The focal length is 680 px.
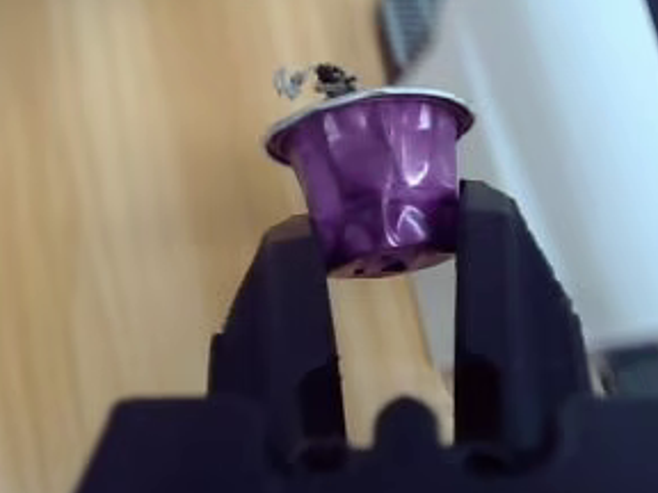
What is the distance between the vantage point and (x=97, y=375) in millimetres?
375

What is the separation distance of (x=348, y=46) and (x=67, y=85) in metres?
0.178

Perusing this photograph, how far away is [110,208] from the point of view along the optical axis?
15.58 inches

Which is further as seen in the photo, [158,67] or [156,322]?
[158,67]

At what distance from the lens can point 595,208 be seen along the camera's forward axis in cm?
26.9

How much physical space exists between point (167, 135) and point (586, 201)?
0.250m

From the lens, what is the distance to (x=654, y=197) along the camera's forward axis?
0.823 feet

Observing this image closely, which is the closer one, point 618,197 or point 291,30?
point 618,197

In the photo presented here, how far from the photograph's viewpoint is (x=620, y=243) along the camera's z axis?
0.261 meters

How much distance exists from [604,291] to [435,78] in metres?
0.159

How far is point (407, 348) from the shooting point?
0.426m

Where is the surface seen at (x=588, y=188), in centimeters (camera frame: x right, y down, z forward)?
(10.7, -2.4, 27.1)

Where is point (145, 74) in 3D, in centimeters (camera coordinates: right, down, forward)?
(-10.9, -10.3, 41.8)

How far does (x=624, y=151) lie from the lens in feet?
0.847

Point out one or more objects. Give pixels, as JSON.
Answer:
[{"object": "purple capsule", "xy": [366, 174]}]

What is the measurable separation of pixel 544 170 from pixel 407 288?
16.0cm

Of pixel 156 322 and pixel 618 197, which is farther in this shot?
pixel 156 322

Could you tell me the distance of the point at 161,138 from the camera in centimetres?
41.2
